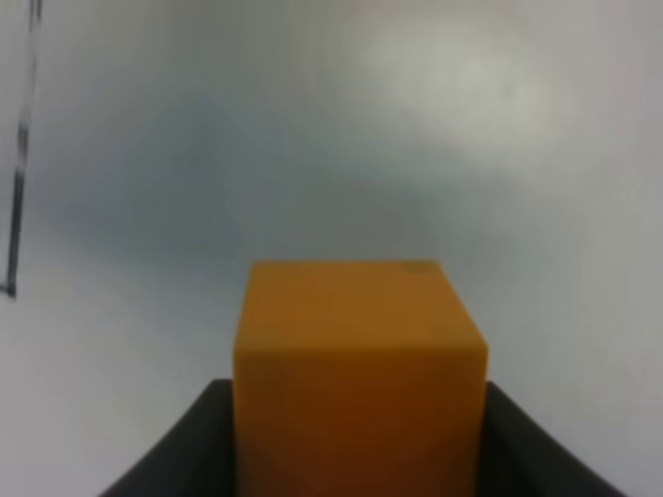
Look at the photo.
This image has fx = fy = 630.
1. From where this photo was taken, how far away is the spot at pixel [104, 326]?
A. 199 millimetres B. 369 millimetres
A
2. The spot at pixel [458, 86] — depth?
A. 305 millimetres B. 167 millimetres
B
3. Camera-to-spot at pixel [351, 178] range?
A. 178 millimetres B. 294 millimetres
A
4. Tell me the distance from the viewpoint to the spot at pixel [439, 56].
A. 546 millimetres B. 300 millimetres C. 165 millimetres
C
